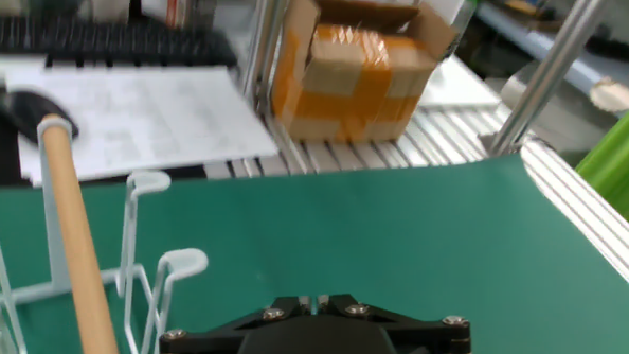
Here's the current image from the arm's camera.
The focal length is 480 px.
Which is further off, point <19, 296> or point <475, 88>?
Answer: Point <475, 88>.
So how far away from us is point <76, 159> in this picture? Roughly is fine.
Answer: 557 millimeters.
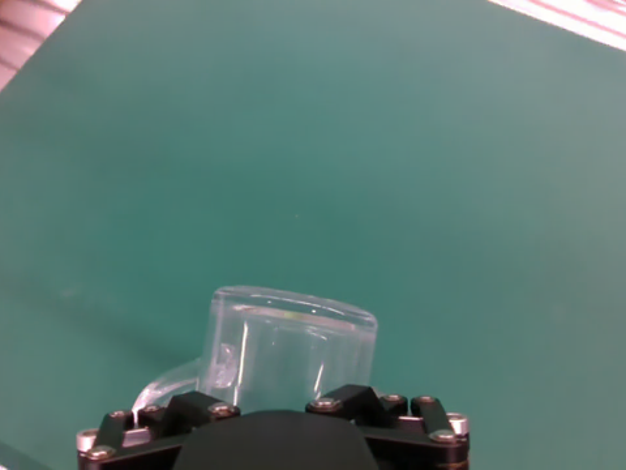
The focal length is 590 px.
Which is further off, point <29, 106> or point <9, 259>?
Answer: Point <29, 106>.
So how far away from us is point <609, 358> in this picture? Roughly is fine.
Answer: 496 millimeters.
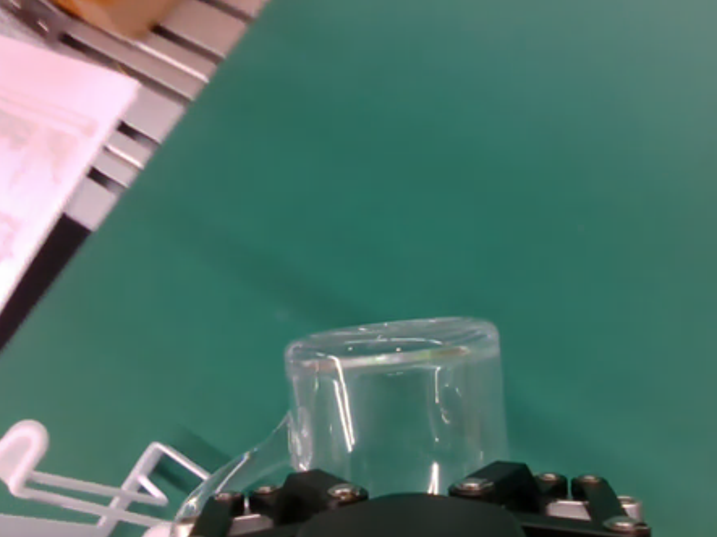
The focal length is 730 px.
Which is further off, point <118, 118> or point <695, 322>?
Answer: Point <118, 118>.
So how far away from us is point <560, 76> in this picture? Roughly is fine.
Answer: 479 millimeters.
